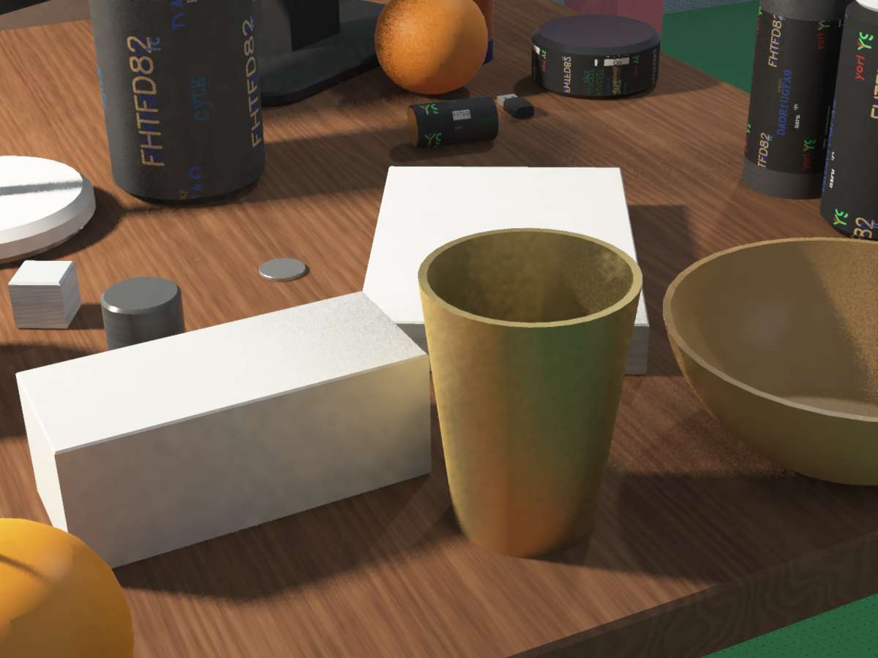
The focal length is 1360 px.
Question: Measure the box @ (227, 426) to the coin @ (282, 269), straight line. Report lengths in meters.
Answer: Estimated: 0.213 m.

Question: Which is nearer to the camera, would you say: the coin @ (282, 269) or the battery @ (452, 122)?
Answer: The coin.

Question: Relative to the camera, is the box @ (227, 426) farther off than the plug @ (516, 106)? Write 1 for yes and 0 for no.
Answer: 0

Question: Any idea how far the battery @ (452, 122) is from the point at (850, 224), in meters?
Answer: roughly 0.241 m

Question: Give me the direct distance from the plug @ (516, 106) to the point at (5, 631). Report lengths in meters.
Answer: ~0.571 m

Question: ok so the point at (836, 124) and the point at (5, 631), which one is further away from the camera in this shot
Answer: The point at (836, 124), I'd say.

